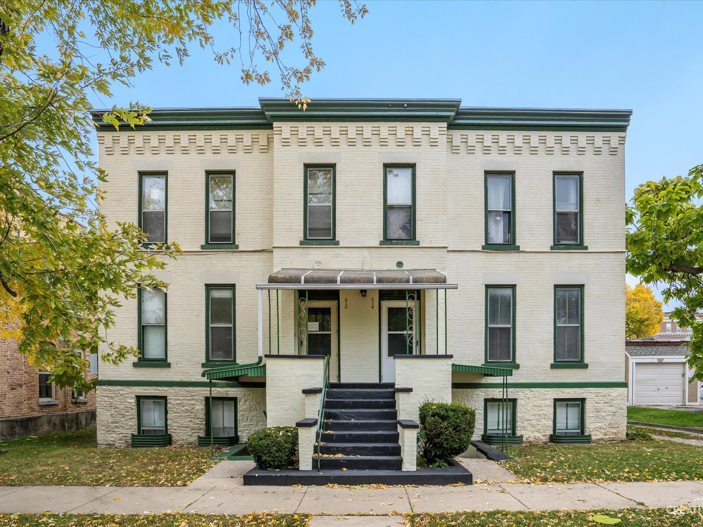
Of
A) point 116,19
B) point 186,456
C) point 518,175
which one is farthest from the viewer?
point 518,175

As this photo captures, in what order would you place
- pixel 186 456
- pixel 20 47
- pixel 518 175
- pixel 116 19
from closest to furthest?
pixel 20 47
pixel 116 19
pixel 186 456
pixel 518 175

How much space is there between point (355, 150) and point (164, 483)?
821 cm

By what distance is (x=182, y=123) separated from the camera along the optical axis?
12894mm

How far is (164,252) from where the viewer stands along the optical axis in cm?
847

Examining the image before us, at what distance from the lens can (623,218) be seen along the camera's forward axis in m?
12.9

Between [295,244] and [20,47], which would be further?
[295,244]

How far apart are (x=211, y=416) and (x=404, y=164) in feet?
24.5

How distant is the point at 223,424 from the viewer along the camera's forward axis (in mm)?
12709

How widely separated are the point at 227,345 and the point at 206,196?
381 centimetres

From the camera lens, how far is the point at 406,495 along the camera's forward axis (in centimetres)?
779

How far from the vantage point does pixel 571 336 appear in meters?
12.8

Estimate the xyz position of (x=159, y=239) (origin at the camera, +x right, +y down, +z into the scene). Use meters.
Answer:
(-4.88, -0.62, 13.08)

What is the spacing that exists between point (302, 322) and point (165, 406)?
4019 mm

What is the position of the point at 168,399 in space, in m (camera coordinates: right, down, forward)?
(-4.52, 3.36, 12.71)

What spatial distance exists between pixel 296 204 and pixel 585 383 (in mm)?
8382

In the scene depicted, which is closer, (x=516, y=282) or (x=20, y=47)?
(x=20, y=47)

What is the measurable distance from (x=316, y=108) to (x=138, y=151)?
470 centimetres

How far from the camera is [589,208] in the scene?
12927mm

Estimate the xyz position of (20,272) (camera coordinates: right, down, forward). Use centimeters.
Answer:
(-418, 11, 652)

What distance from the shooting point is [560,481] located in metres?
8.45

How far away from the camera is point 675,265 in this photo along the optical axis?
44.5 feet

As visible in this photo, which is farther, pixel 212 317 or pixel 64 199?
pixel 212 317
